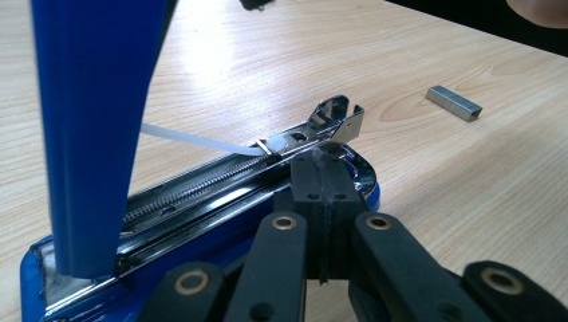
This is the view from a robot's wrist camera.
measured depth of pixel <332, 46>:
28.5 centimetres
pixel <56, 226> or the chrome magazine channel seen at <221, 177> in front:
pixel <56, 226>
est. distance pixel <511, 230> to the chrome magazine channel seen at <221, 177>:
12.9 centimetres
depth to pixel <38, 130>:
16.3 centimetres
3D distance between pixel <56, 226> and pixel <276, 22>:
32.4 centimetres
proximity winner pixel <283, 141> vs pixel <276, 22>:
pixel <283, 141>
